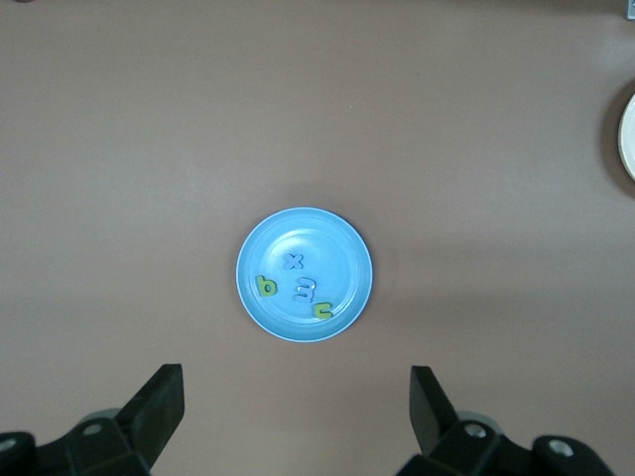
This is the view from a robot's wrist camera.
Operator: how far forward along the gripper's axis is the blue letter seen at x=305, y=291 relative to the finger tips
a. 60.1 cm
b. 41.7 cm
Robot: b
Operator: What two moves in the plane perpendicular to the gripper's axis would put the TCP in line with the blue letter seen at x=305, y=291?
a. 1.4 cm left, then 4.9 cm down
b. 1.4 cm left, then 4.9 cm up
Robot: a
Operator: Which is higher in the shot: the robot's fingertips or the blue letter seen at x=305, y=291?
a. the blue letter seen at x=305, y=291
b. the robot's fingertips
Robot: a
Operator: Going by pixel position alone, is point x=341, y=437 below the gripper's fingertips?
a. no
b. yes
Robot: b
